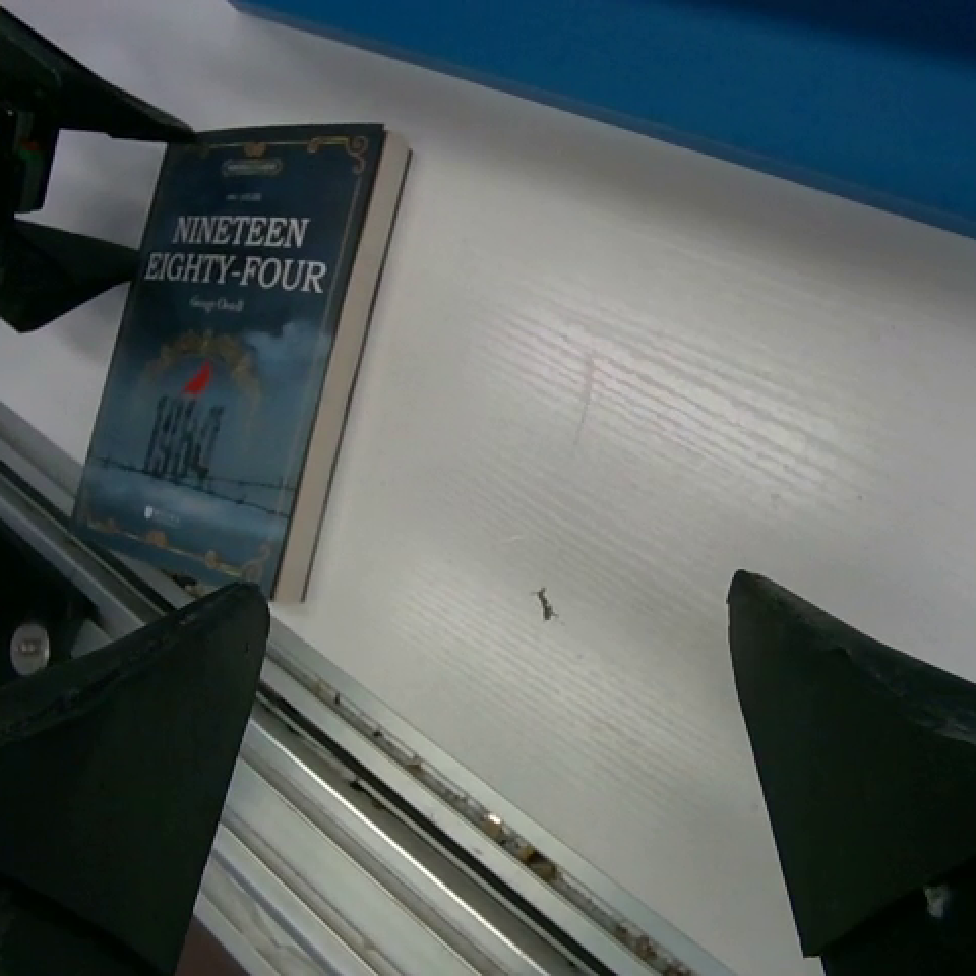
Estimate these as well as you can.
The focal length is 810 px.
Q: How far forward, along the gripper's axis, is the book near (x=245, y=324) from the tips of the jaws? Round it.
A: The book near (x=245, y=324): 8 in.
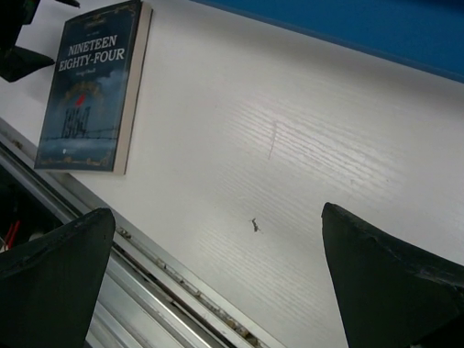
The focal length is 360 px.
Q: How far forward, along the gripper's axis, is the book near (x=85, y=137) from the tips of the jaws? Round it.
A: The book near (x=85, y=137): 8 in.
